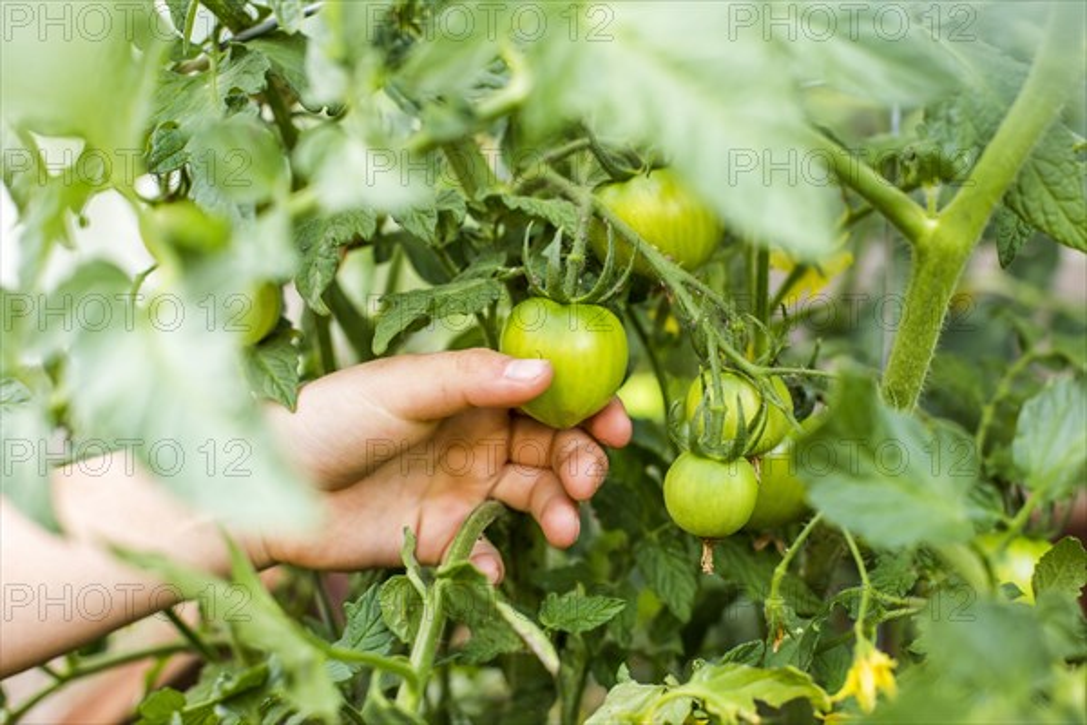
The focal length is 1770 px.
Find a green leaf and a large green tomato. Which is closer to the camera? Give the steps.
Green leaf: at (174, 401), depth ~ 38.6 cm
Large green tomato: at (569, 356), depth ~ 55.9 cm
Comparison: 38.6 < 55.9
Answer: green leaf
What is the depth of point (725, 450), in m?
0.54
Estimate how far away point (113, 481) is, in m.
0.62
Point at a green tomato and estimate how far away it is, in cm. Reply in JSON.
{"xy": [658, 220], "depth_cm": 57.1}
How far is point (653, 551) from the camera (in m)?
0.63
